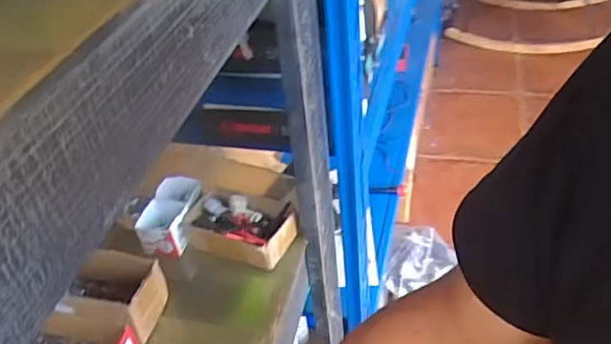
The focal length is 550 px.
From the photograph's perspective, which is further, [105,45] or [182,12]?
[182,12]

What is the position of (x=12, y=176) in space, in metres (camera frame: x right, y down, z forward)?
(-0.120, 0.002, 0.226)

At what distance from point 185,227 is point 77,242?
44.2 cm

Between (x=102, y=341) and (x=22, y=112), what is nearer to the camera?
(x=22, y=112)

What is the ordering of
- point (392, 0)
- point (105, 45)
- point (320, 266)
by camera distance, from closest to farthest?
1. point (105, 45)
2. point (320, 266)
3. point (392, 0)

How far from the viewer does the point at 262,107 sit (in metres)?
0.787

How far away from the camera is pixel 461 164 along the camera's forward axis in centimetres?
198.0

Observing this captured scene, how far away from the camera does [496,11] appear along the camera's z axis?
2.490 m

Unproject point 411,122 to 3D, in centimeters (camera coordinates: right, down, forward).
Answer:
(31.2, -14.7, 162.9)

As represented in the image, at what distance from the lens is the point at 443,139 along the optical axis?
1.937 meters

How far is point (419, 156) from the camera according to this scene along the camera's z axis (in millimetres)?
1919

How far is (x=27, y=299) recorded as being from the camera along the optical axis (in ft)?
0.793

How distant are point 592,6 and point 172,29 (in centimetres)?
257.8

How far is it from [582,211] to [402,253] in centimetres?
119.5

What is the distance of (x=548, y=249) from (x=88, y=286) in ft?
1.886

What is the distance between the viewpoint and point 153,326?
63.5cm

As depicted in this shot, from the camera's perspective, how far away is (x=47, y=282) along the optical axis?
0.253m

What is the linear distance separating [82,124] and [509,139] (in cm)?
192.9

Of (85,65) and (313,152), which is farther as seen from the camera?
(313,152)

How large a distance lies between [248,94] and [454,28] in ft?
6.221

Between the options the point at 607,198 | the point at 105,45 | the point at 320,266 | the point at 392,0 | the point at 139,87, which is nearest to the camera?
the point at 607,198

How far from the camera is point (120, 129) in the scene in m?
0.299

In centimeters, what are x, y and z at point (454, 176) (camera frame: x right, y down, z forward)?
(53.6, 1.5, 198.8)
